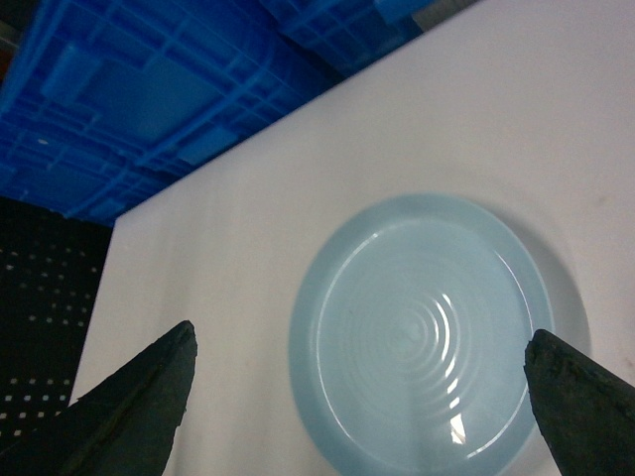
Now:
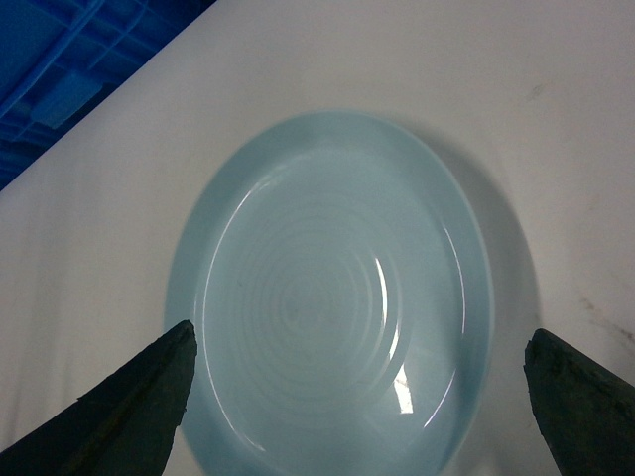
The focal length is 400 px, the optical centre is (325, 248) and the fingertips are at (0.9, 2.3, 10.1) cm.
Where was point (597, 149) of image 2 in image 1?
out of view
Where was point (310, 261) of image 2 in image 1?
[409, 301]
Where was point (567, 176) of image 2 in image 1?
[621, 266]
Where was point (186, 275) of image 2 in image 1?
[308, 298]
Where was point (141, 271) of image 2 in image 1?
[263, 288]
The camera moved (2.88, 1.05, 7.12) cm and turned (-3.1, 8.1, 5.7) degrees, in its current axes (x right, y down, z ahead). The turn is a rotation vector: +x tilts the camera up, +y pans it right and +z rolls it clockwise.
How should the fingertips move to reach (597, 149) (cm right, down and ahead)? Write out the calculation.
Match in image 1: out of view, so can't triangulate
Estimated depth ≈ 13.7 cm
Right of the camera = (x - centre x) × depth / focal length = (597 - 325) × 13.7 / 400 = 9.3 cm
Down from the camera = (y - centre y) × depth / focal length = (149 - 248) × 13.7 / 400 = -3.4 cm
From the fingertips = (right, down, depth) - fingertips = (9.3, -3.4, 13.7) - (0.9, 2.3, 10.1) = (8.4, -5.7, 3.6) cm
Would closing now pinch that exact spot? no
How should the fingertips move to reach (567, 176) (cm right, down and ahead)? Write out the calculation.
Match in image 1: (621, 266)
Lens distortion: small
Corrected for the turn = (621, 266) rotated by (3.1, -8.1, -5.7) degrees = (541, 219)
Disparity in y = 219 - 176 = 43 px
Pixels from centre = 219 - 248 = -29 px
Depth = (focal length × move down - pixels from centre × move ahead) / disparity = (400 × 1.05 - (-29) × 7.12) / 43 = (420 - (-206.48)) / 43 = 626.48 / 43 = 14.6 cm
Right of the camera = (x - centre x) × depth / focal length = (567 - 325) × 14.6 / 400 = 8.8 cm
Down from the camera = (y - centre y) × depth / focal length = (176 - 248) × 14.6 / 400 = -2.6 cm
From the fingertips = (right, down, depth) - fingertips = (8.8, -2.6, 14.6) - (0.9, 2.3, 10.1) = (7.9, -4.9, 4.5) cm
Would closing now pinch that exact spot? no
